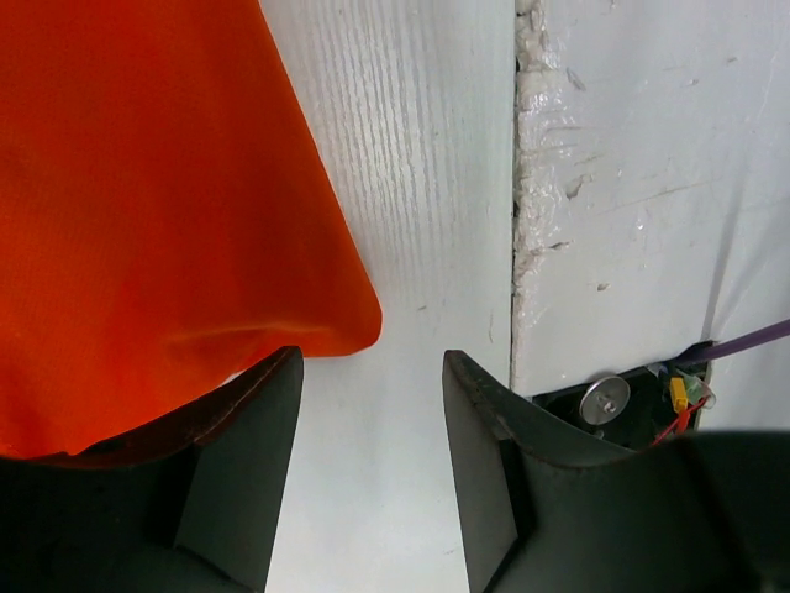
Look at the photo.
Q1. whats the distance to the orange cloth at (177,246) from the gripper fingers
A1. 78 millimetres

